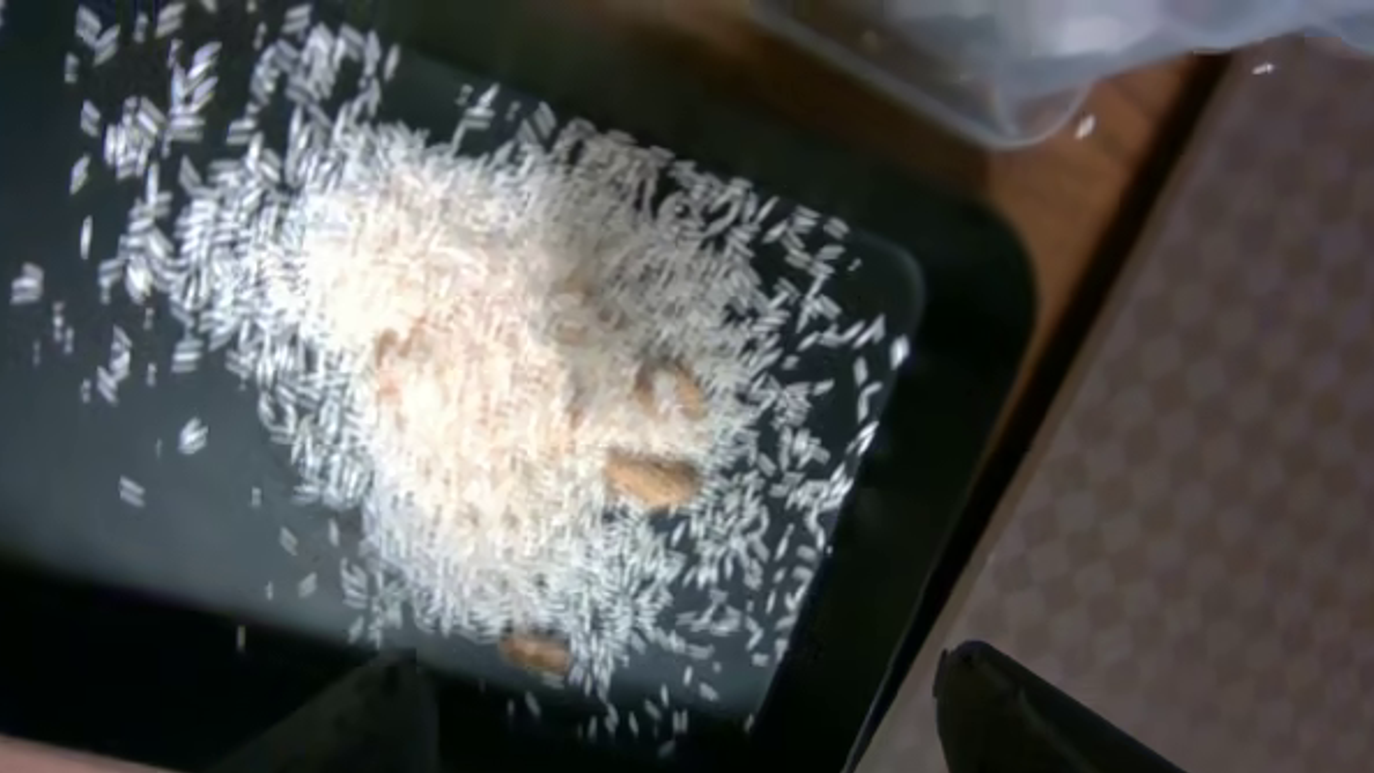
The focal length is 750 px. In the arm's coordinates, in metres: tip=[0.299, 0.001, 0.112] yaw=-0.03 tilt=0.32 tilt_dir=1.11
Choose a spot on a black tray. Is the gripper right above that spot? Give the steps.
Black tray: pixel (158, 697)
Where the gripper would land: (620, 470)
Gap right in the image ≈ -0.117 m
Gap up in the image ≈ -0.054 m
Image right, in the arm's axes = (cos(yaw), sin(yaw)) = (cos(-0.03), sin(-0.03)) = (1.000, -0.030)
Image up, in the arm's axes = (-sin(yaw), cos(yaw)) = (0.030, 1.000)
Move = gap right × image right + gap up × image up = -0.117 × (1.000, -0.030) + (-0.054) × (0.030, 1.000) = (-0.119, -0.050) m
Goal = tip + move = (0.299, 0.001) + (-0.119, -0.050) = (0.180, -0.049) m
Distance to move = √((-0.119)² + (-0.050)²) = 0.129 m
Lined up (within 0.02 m)? 0.129 ≥ 0.02, so no
